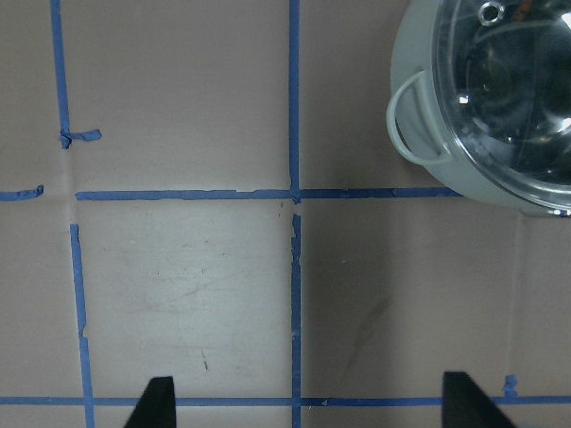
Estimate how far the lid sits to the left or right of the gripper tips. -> 211 millimetres to the right
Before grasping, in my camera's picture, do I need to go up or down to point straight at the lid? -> up
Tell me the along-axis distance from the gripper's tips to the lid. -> 256 millimetres
